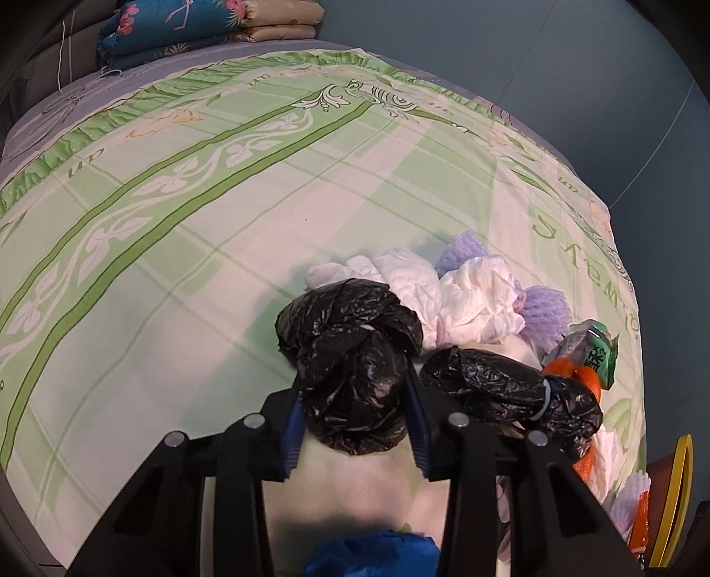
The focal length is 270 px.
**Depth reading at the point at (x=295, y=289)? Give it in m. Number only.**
0.166

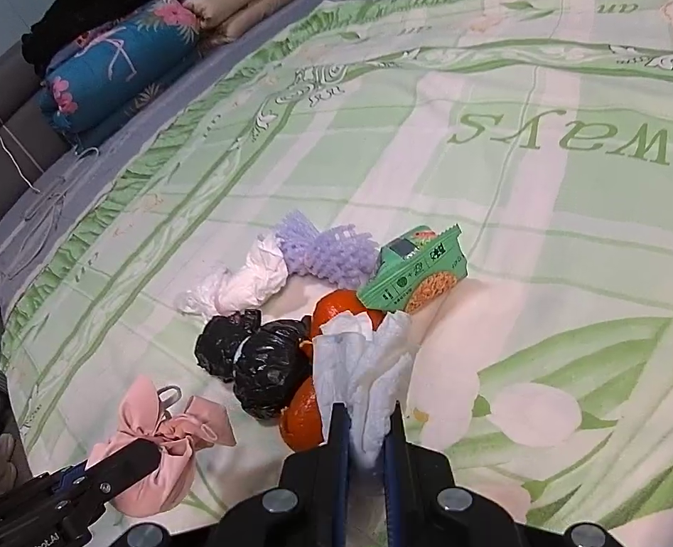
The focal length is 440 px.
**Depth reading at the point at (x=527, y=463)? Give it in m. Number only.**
0.198

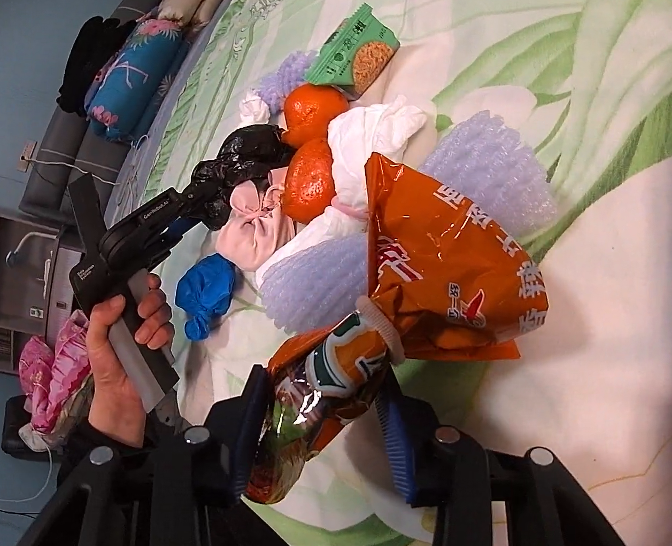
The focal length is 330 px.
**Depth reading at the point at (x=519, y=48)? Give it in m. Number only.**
0.142

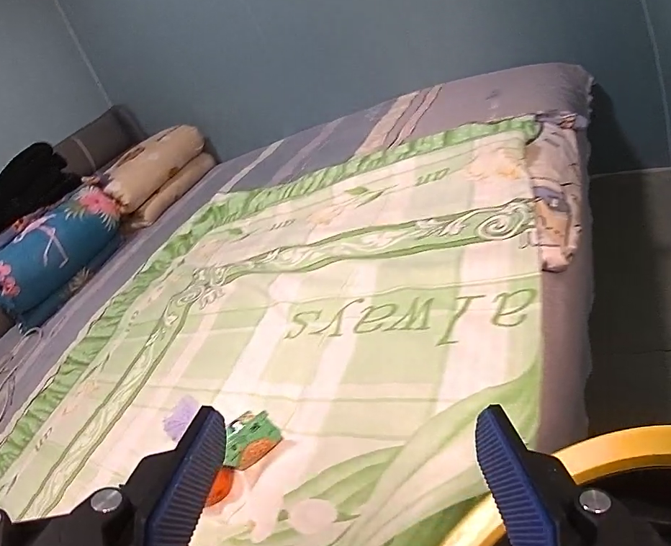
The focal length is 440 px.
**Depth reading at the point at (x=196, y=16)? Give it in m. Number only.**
1.777

